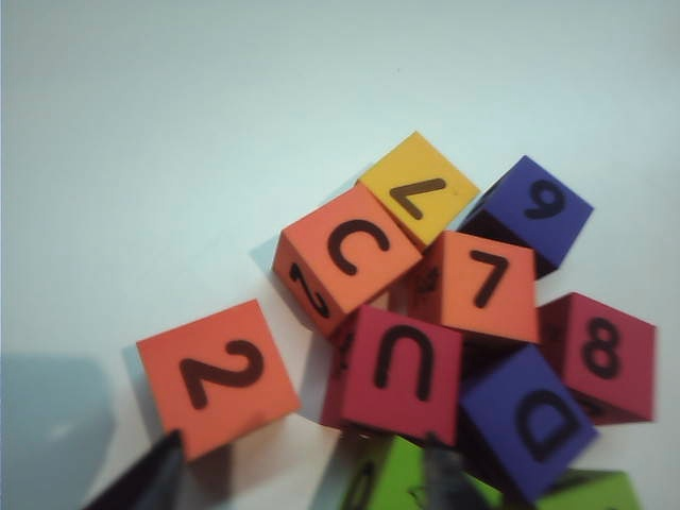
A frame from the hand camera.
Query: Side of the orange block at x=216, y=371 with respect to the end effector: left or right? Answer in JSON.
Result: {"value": "left"}
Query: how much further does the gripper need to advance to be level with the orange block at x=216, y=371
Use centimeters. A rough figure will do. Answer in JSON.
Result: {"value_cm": 8}
